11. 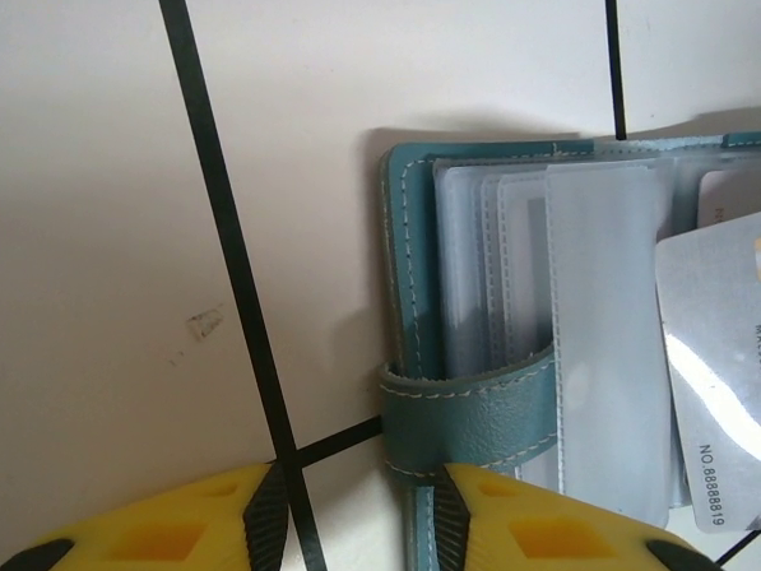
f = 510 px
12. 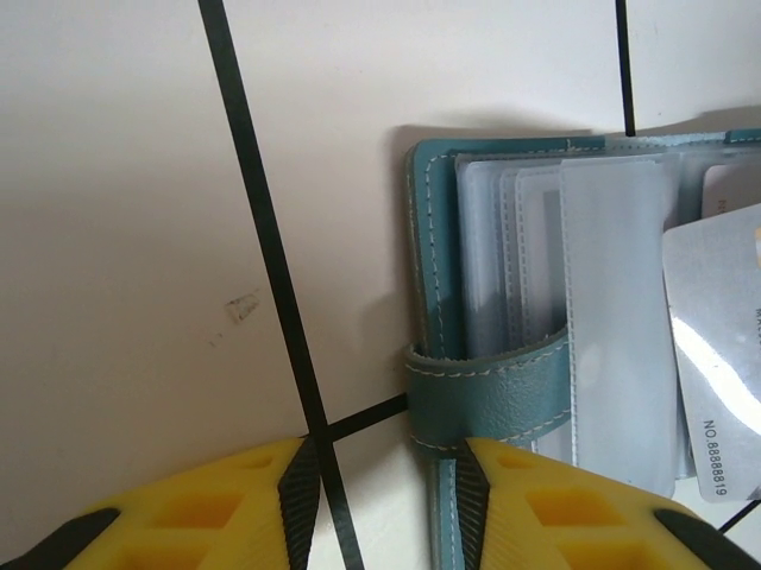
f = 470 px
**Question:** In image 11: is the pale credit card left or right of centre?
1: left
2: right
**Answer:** 2

